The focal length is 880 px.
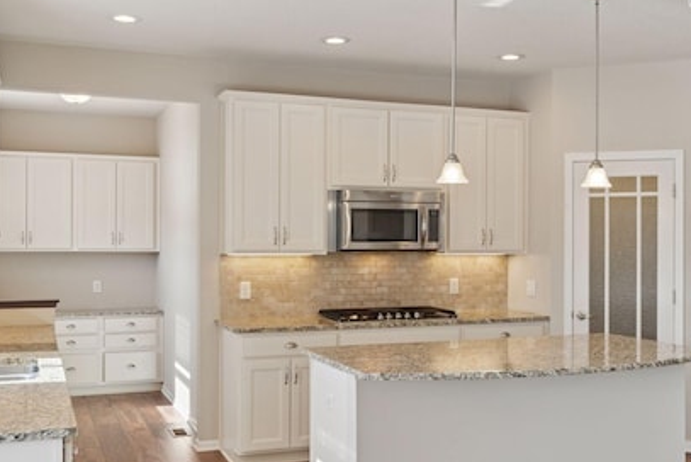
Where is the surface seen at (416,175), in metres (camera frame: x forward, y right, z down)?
(6.09, 0.50, -0.38)

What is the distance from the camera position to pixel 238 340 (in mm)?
5486

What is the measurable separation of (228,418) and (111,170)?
3.34m

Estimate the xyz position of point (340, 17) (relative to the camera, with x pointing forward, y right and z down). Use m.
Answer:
(4.78, -0.02, -1.14)

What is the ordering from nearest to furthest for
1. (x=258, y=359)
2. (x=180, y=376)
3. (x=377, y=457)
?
1. (x=377, y=457)
2. (x=258, y=359)
3. (x=180, y=376)

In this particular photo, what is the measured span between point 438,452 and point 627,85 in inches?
124

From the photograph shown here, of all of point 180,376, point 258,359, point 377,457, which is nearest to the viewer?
point 377,457

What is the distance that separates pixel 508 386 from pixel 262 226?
2.30m

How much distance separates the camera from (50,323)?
546 cm

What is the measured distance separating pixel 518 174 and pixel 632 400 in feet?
8.05

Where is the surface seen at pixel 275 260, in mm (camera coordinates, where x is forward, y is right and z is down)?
(6056, -471, 204)

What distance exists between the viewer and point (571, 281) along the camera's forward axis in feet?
19.6

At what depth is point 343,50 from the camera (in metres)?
5.55

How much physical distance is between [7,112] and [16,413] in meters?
6.00

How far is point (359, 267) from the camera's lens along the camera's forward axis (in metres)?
6.29

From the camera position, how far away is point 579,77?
5968 mm

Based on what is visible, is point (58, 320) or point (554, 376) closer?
point (554, 376)

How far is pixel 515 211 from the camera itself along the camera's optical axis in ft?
20.7

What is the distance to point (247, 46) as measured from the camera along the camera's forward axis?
18.1ft

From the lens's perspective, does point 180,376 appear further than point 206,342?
Yes

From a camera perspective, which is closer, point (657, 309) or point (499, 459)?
point (499, 459)

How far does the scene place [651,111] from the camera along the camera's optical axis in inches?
227

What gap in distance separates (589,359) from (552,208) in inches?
93.8
